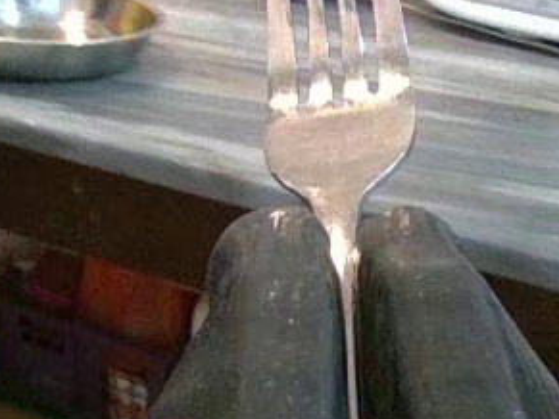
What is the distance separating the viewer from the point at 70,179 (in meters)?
0.43

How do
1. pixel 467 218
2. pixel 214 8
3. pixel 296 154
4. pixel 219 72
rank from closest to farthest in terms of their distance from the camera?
1. pixel 296 154
2. pixel 467 218
3. pixel 219 72
4. pixel 214 8

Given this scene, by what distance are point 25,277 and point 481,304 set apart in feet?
3.69

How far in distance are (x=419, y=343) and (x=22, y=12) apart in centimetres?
53.7

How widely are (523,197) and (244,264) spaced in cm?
34.9

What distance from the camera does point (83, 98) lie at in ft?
1.47

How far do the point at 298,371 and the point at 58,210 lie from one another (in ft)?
1.33

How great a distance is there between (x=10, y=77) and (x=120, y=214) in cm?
10.9

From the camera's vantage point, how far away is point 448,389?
0.205ft

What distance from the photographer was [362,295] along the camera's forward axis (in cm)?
8.3

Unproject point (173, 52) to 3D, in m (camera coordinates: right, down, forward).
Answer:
(-0.074, -0.110, 0.544)

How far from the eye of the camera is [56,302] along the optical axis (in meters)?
1.12

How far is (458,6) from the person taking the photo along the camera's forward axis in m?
0.69

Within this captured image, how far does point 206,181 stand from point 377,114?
0.896 feet

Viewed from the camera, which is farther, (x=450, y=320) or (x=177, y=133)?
(x=177, y=133)

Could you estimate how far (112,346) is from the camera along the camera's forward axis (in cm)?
110.5

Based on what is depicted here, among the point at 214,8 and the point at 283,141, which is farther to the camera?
the point at 214,8

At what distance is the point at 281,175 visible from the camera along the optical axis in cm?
11.6

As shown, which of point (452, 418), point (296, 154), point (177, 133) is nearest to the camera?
point (452, 418)

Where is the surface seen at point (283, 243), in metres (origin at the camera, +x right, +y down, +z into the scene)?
(0.000, 0.004, 0.083)

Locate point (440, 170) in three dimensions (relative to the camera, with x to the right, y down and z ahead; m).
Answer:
(0.087, -0.022, 0.420)

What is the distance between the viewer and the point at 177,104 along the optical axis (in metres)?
0.46

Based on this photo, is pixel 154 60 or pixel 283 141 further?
pixel 154 60
